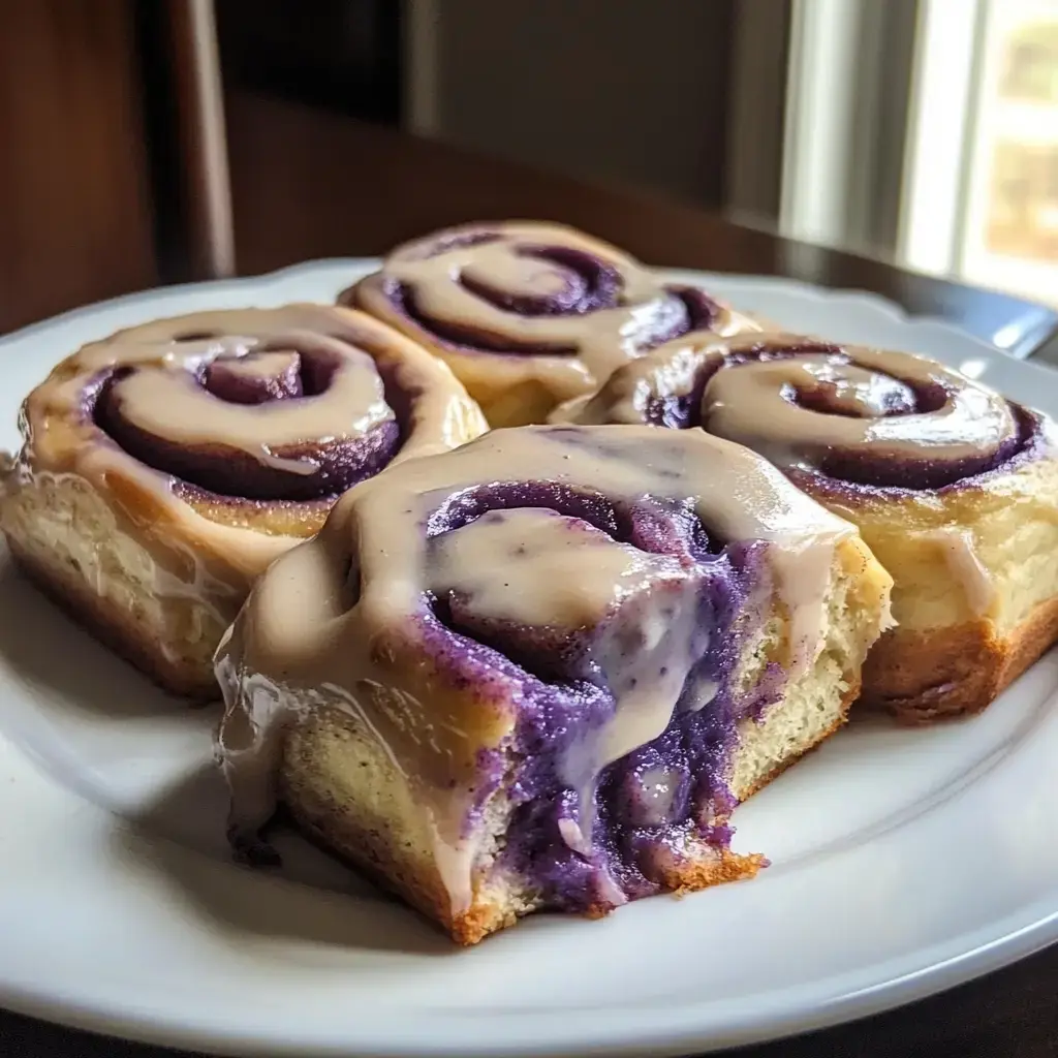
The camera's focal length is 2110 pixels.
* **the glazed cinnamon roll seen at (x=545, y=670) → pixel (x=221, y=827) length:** 5.2 cm.
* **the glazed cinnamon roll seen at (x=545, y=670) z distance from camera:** 26.6 cm.
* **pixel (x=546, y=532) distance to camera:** 28.1 cm.
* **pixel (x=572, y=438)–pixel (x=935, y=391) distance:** 6.9 cm.
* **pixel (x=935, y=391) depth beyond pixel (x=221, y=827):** 5.7 cm.
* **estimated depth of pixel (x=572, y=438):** 30.8 cm.
